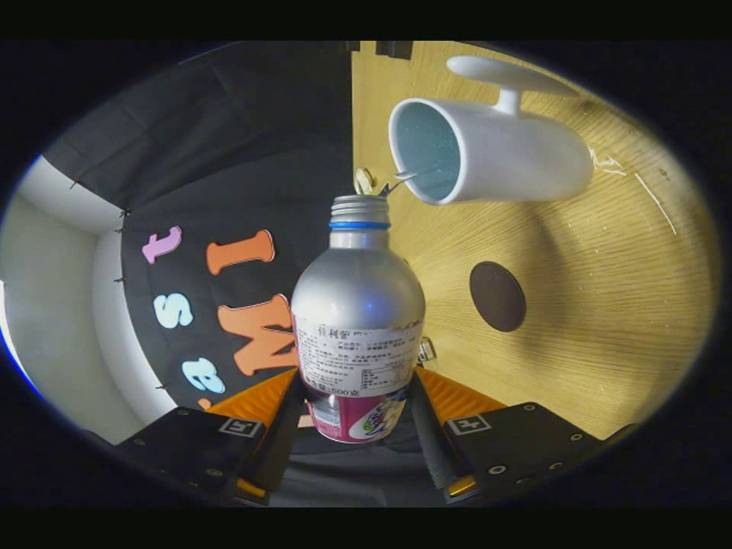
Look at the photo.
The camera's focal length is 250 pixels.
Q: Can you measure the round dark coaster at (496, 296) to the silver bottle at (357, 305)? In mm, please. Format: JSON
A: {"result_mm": 205}
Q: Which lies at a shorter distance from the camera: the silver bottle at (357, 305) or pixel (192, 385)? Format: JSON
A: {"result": "silver bottle at (357, 305)"}
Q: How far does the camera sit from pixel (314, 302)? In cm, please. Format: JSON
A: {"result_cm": 9.8}
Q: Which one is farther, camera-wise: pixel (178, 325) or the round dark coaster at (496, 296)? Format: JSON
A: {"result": "pixel (178, 325)"}
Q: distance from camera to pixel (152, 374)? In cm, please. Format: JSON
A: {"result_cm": 86.7}
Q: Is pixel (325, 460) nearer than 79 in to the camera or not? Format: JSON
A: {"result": true}
